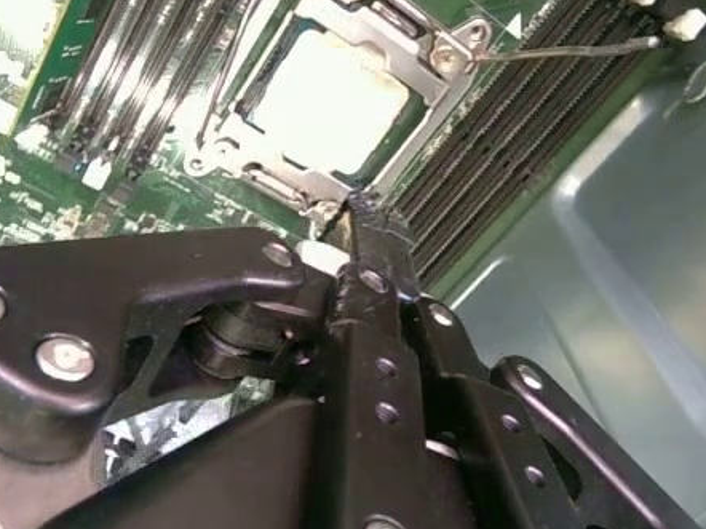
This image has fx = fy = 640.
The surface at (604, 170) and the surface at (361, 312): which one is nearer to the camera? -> Closer: the surface at (361, 312)
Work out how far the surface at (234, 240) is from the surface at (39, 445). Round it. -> The distance is about 5 centimeters.
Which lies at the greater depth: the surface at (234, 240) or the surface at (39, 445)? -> It's the surface at (234, 240).
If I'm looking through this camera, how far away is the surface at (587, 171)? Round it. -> Maybe 24 centimeters.
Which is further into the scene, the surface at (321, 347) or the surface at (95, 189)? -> the surface at (95, 189)
